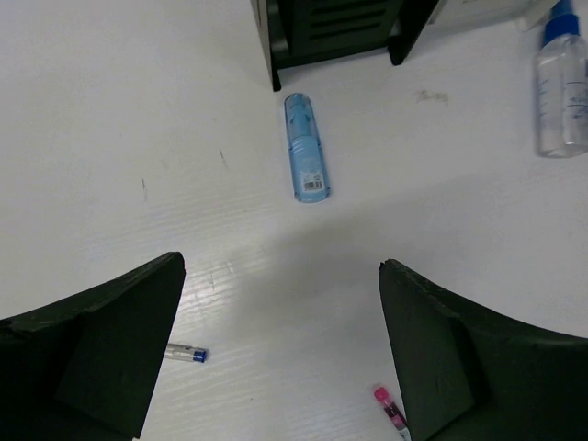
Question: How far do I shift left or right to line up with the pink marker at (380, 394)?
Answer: 6.9cm to the right, roughly.

